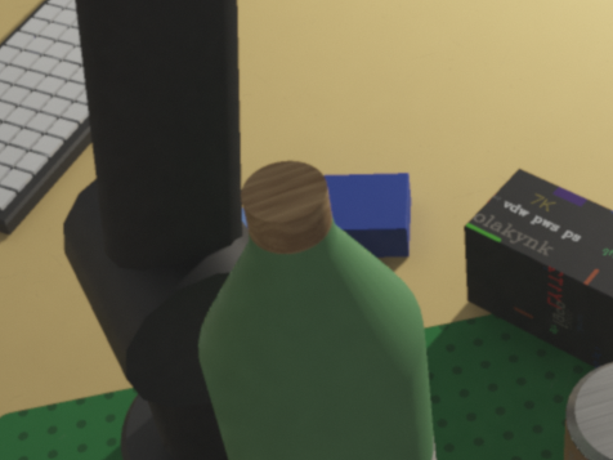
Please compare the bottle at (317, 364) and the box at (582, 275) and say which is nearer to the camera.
bottle

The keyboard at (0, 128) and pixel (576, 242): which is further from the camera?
keyboard at (0, 128)

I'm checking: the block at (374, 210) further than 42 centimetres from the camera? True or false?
True.

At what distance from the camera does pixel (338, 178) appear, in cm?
84.6

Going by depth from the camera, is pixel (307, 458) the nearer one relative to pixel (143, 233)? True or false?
True.

